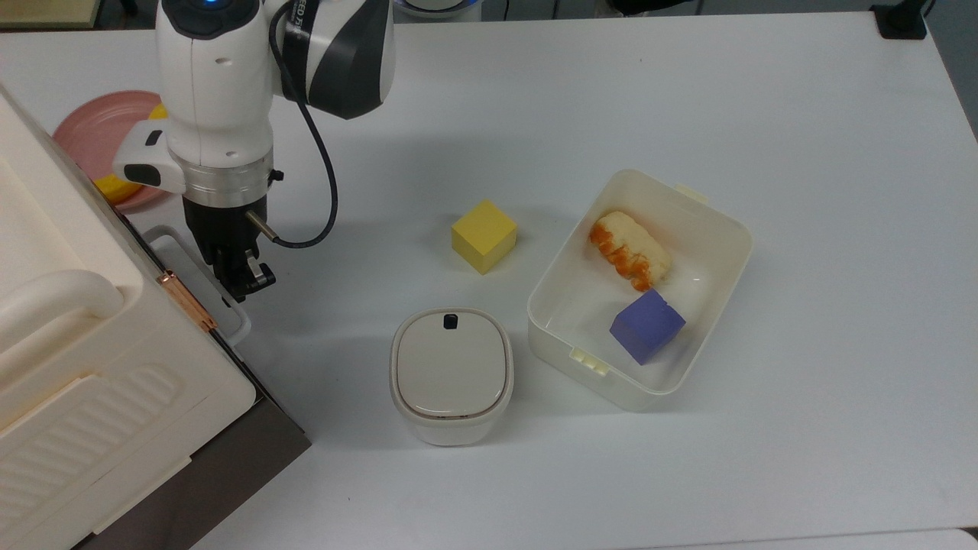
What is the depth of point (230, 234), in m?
0.637
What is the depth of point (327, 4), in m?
0.584
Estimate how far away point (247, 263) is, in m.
0.671
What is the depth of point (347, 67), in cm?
57.8
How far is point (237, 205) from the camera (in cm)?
60.4
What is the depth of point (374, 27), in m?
0.585
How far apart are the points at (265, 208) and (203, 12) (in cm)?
20.8
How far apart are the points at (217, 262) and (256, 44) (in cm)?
27.8
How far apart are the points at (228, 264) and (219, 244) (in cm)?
5.0
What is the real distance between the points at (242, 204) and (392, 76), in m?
0.176
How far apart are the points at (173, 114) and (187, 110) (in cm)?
1.8
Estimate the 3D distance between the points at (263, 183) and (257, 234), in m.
0.070
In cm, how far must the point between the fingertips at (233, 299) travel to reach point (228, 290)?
3.2
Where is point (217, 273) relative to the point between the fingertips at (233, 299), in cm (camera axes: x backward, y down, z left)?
3.7, -2.8, 0.3
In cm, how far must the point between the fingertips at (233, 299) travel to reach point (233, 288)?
5.9
